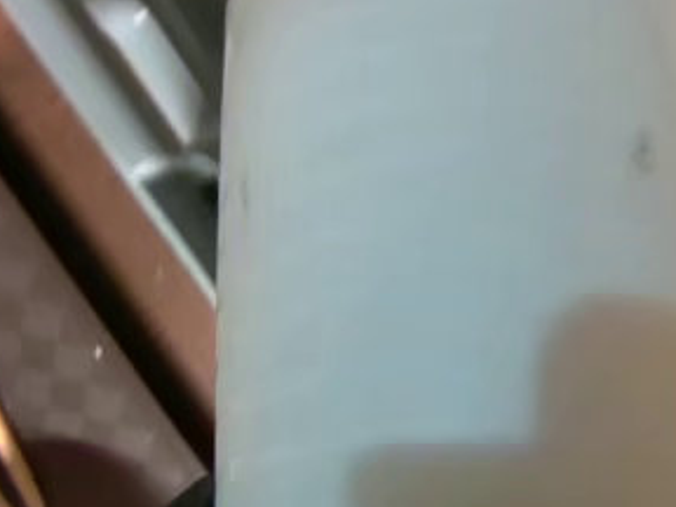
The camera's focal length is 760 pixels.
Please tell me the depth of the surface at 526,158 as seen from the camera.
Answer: The range from the camera to the surface at 526,158 is 77mm.
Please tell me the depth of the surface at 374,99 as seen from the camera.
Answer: The range from the camera to the surface at 374,99 is 82mm.
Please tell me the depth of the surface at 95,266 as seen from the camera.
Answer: The range from the camera to the surface at 95,266 is 267mm.
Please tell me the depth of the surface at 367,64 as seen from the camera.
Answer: The range from the camera to the surface at 367,64 is 83mm.
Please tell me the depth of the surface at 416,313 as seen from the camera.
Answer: The range from the camera to the surface at 416,313 is 76mm.
